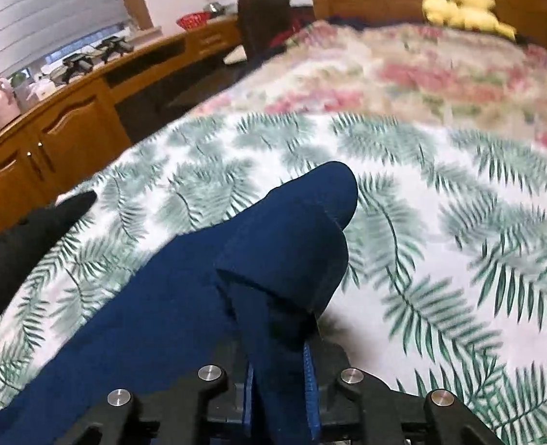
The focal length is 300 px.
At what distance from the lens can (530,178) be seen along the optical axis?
294 millimetres

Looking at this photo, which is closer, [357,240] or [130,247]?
[357,240]

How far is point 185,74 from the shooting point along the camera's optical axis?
1.434 m

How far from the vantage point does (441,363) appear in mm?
177

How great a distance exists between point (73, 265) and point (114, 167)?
0.334 m

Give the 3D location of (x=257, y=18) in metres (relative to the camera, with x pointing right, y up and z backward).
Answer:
(-0.070, 0.895, -1.083)

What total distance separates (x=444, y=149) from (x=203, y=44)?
149.9 centimetres

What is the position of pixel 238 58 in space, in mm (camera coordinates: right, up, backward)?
(-192, 883, -1430)

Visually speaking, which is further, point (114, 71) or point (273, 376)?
point (114, 71)

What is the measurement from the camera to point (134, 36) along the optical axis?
140.2 cm

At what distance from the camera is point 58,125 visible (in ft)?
2.874

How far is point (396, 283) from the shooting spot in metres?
0.242

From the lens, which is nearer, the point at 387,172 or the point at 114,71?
the point at 387,172

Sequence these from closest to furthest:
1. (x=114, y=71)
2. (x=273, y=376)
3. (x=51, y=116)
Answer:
1. (x=273, y=376)
2. (x=51, y=116)
3. (x=114, y=71)

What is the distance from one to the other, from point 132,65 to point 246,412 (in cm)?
147.7

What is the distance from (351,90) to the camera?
2.145ft

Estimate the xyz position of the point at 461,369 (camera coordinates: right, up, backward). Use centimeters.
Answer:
(13.8, -10.6, -16.8)

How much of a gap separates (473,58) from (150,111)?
1.446 meters

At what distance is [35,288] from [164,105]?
1.263m

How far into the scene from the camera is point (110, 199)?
1.561ft

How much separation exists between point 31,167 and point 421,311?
1.206 m

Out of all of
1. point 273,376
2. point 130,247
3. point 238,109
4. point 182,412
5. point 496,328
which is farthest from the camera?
point 238,109

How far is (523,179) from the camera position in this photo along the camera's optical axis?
0.969 feet
